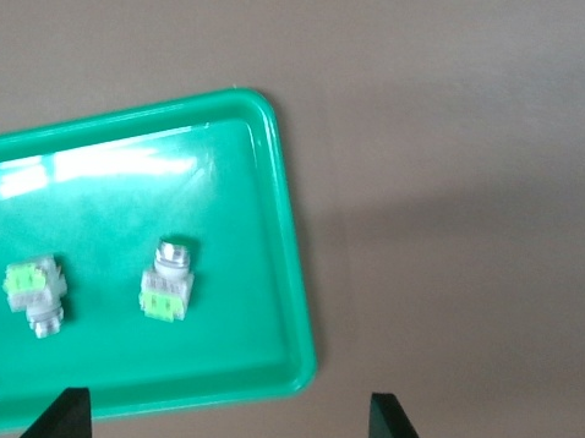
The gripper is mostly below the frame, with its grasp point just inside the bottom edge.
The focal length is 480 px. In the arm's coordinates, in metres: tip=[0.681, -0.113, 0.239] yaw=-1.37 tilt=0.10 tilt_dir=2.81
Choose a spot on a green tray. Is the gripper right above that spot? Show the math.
Green tray: pixel (87, 191)
Spot straight below the gripper: (262, 264)
Error right in the image ≈ -0.145 m
Error up in the image ≈ 0.064 m
Image right, in the arm's axes = (cos(yaw), sin(yaw)) = (cos(-1.37), sin(-1.37)) = (0.199, -0.980)
Image up, in the arm's axes = (-sin(yaw), cos(yaw)) = (0.980, 0.199)
Move = error right × image right + error up × image up = -0.145 × (0.199, -0.980) + 0.064 × (0.980, 0.199) = (0.034, 0.155) m
Target = tip + move = (0.681, -0.113) + (0.034, 0.155) = (0.715, 0.042) m
Length of the move = √(0.034² + 0.155²) = 0.159 m
Lined up (within 0.02 m)? 0.159 ≥ 0.02, so no
